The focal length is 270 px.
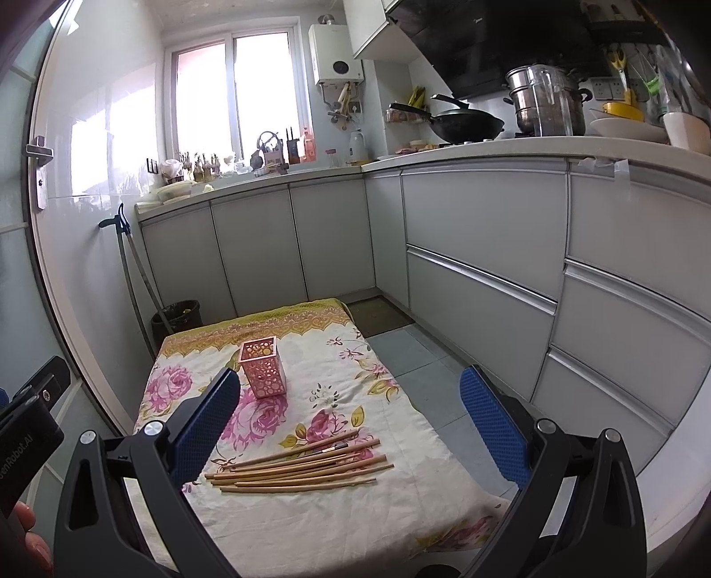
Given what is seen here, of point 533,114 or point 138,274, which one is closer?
point 533,114

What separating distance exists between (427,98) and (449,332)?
147.7cm

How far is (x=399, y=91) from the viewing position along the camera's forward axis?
4.789 feet

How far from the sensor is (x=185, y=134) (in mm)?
1495

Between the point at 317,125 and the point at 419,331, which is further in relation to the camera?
the point at 317,125

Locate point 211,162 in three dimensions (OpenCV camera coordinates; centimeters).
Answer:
(-97.2, -91.7, 157.7)

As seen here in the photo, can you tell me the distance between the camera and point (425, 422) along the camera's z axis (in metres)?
0.412

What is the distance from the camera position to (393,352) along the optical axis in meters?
1.142

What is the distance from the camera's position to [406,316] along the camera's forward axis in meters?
1.416

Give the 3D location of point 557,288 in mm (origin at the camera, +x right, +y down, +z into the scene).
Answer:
(475, -13, 497)

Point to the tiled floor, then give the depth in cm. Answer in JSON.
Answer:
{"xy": [413, 351], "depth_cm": 112.4}

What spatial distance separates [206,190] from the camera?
4.522 ft

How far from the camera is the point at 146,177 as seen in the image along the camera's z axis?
3.798ft

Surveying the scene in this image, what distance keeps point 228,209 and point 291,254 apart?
406 mm

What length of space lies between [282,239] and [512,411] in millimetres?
1367

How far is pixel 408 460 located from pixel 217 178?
75.49 inches

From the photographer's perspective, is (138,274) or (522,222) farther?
(138,274)

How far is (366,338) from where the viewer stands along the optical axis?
127.2 centimetres
